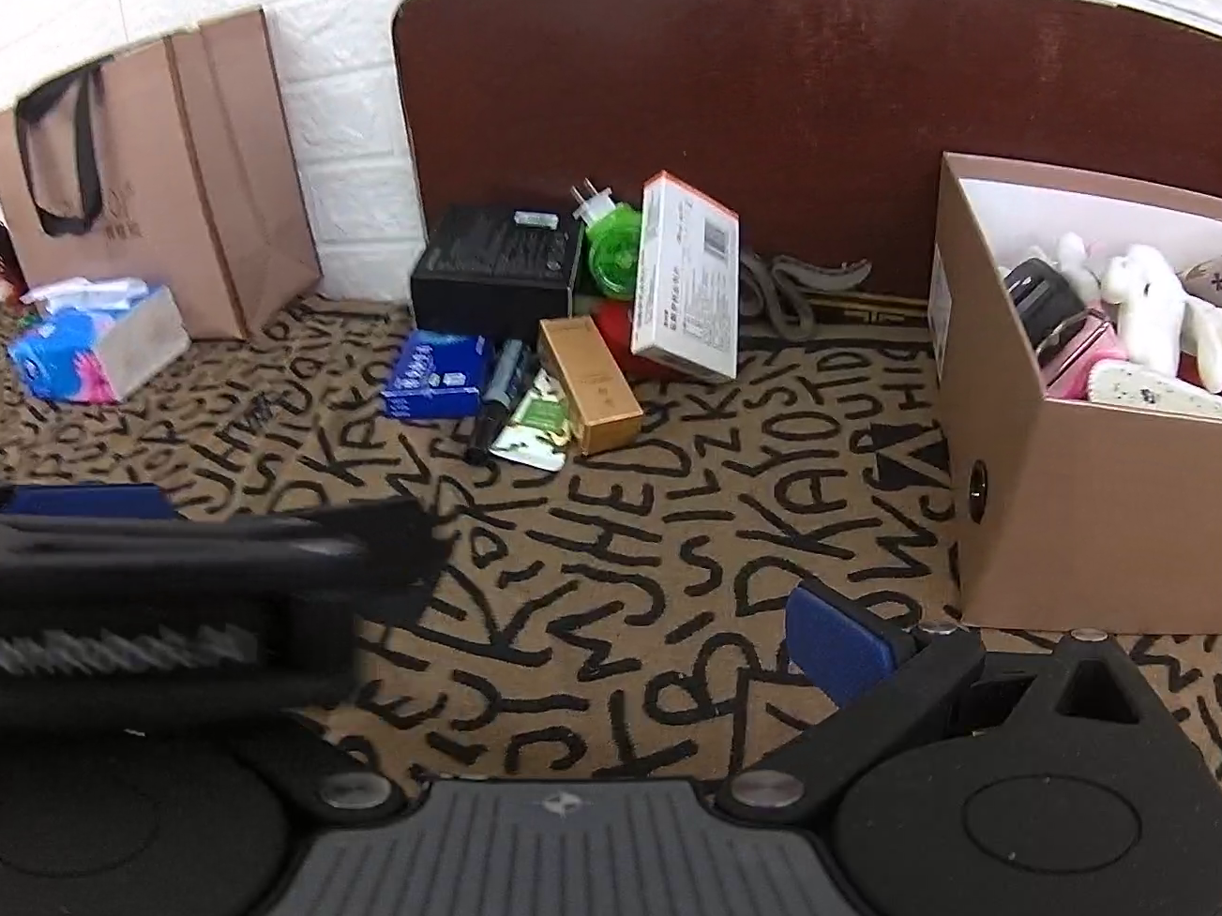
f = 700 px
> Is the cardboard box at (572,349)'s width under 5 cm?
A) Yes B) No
A
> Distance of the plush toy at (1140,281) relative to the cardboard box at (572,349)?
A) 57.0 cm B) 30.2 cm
B
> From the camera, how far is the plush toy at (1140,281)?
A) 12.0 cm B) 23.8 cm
B
